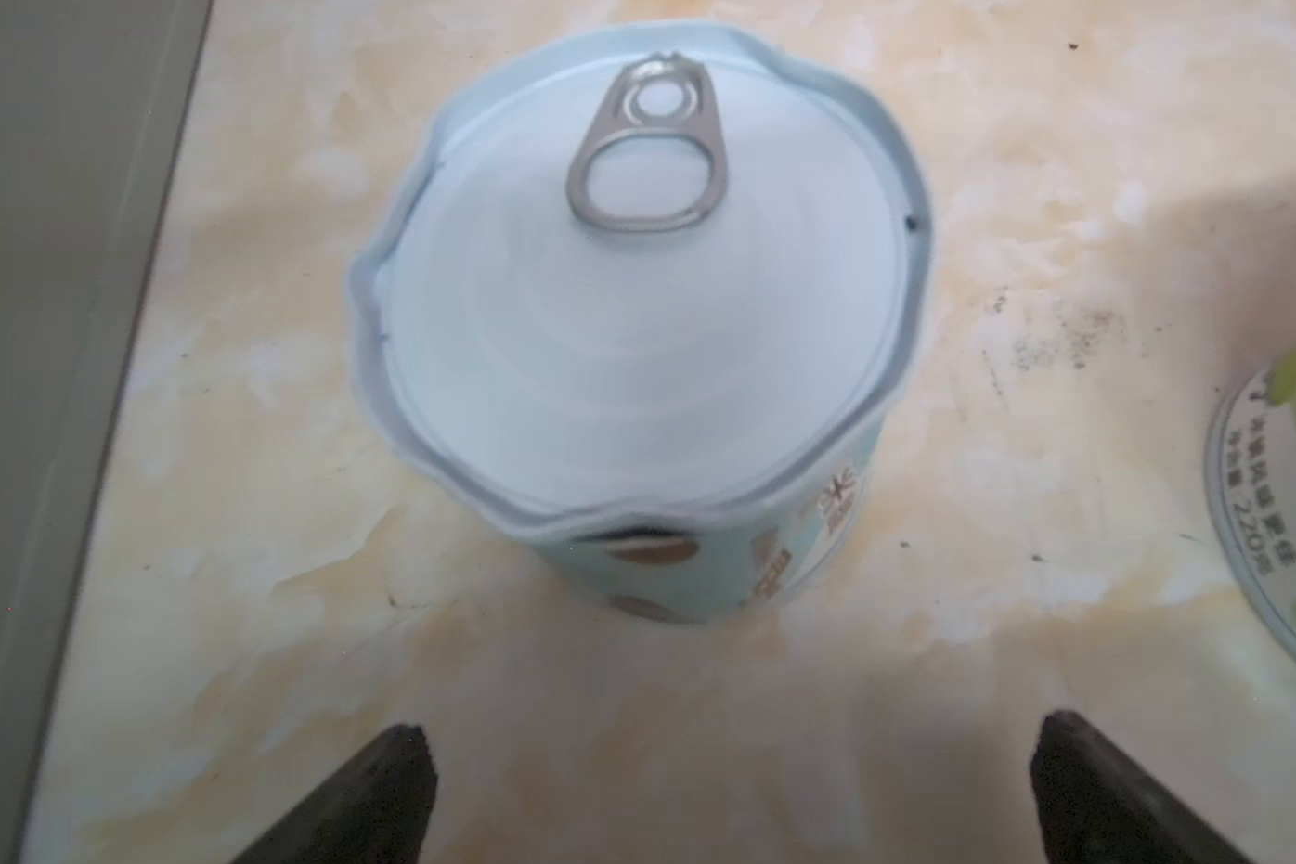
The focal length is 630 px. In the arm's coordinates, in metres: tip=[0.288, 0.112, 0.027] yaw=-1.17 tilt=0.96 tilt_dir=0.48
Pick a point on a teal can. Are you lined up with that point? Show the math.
Teal can: pixel (636, 318)
Spot straight below the gripper: (735, 748)
Offset right in the image ≈ -0.005 m
Offset up in the image ≈ 0.043 m
Image right, in the arm's axes = (cos(yaw), sin(yaw)) = (cos(-1.17), sin(-1.17)) = (0.390, -0.921)
Image up, in the arm's axes = (-sin(yaw), cos(yaw)) = (0.921, 0.390)
Move = offset right · image right + offset up · image up = -0.005 · (0.390, -0.921) + 0.043 · (0.921, 0.390) = (0.038, 0.021) m
New position = tip + move = (0.288, 0.112) + (0.038, 0.021) = (0.326, 0.133) m
Length of the move = √(0.038² + 0.021²) = 0.043 m
Lined up (within 0.02 m)? 0.043 ≥ 0.02, so no
